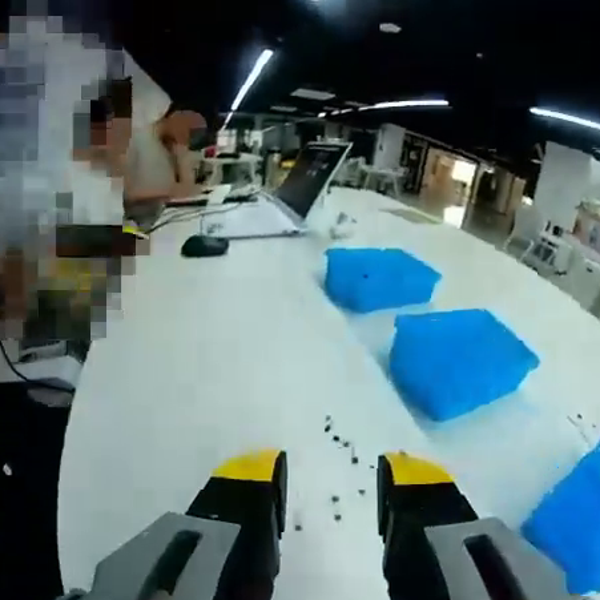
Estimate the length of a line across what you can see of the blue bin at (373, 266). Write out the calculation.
Real span: about 18.0 cm
Opposite edges: (326, 280), (438, 280)
Apparent span = 438 - 326 = 112 px
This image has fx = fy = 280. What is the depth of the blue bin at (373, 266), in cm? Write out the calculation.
Distance = focal length * real span / apparent span = 280 * 18.0 / 112 = 45.0 cm
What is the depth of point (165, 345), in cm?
29.0
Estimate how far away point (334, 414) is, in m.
0.251
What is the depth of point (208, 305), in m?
0.368
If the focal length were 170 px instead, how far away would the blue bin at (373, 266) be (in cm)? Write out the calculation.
Distance = focal length * real span / apparent span = 170 * 18.0 / 112 = 27.3 cm
